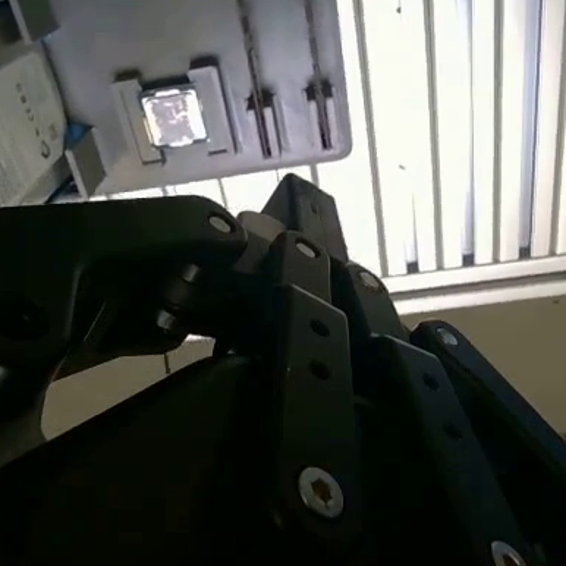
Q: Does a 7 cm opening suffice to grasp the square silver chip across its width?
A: yes
